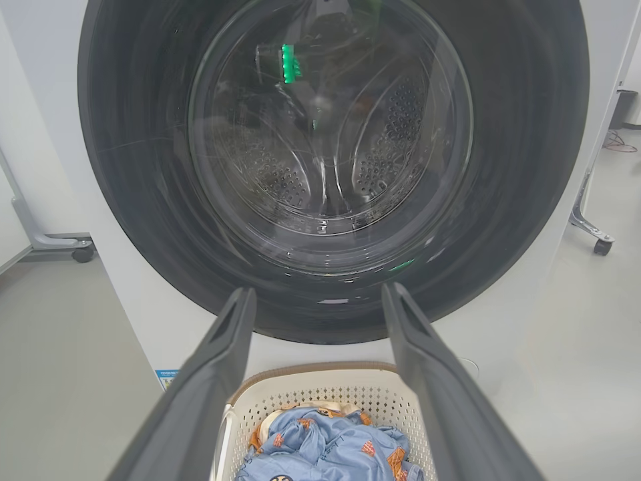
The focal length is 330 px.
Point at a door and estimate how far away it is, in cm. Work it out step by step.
Location: (519, 168)
Edges: (94, 172), (571, 172)
Size in the image = 571 - 94 = 477 px
True size: about 48.5 cm
Distance from the camera = focal length * true size / size in the image = 330 * 48.5 / 477 = 33.6 cm
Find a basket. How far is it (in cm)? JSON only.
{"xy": [318, 388], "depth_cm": 53.2}
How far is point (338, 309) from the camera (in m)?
0.424
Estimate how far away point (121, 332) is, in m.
0.825
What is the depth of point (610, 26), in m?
0.296
